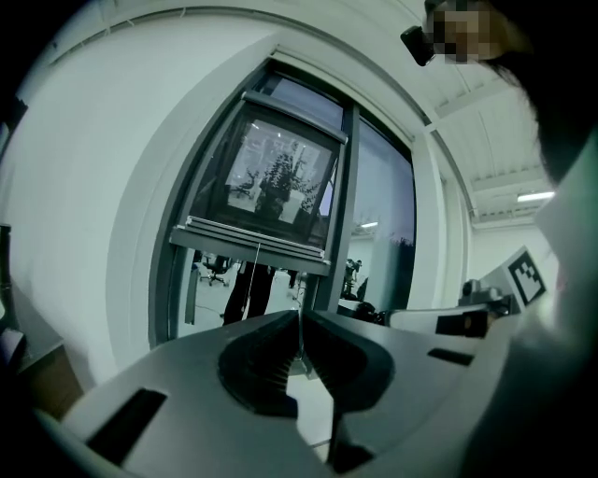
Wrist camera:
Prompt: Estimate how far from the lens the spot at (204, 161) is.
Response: 49.6 centimeters

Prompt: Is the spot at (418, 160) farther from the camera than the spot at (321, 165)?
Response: yep

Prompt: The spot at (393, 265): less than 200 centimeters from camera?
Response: yep

